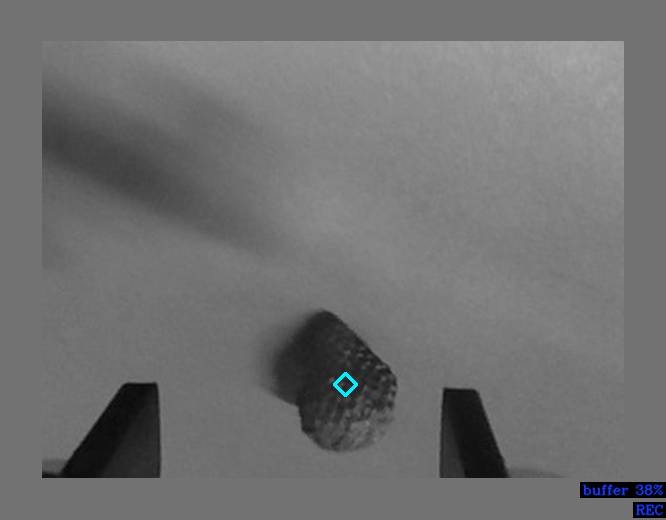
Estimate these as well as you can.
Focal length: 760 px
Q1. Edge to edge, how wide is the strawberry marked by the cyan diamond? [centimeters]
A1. 3.0 cm

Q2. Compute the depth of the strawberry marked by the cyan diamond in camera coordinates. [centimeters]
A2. 21.8 cm

